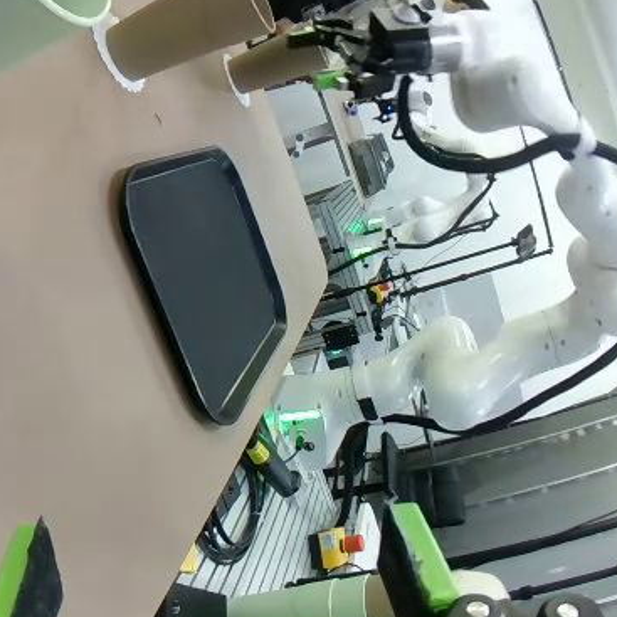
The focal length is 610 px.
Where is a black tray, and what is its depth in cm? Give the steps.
Position in the image: (192, 236)
Endpoints: (164, 158), (251, 388)
Span in pixels = sqrt((251 - 164)**2 + (388 - 158)**2) = 246 px
Physical span ~ 28.3 cm
Distance from the camera = focal length * physical span / span in pixels = 610 * 28.3 / 246 = 70.2 cm
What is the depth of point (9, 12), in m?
0.18
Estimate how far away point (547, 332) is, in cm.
91.4
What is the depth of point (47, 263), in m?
0.42
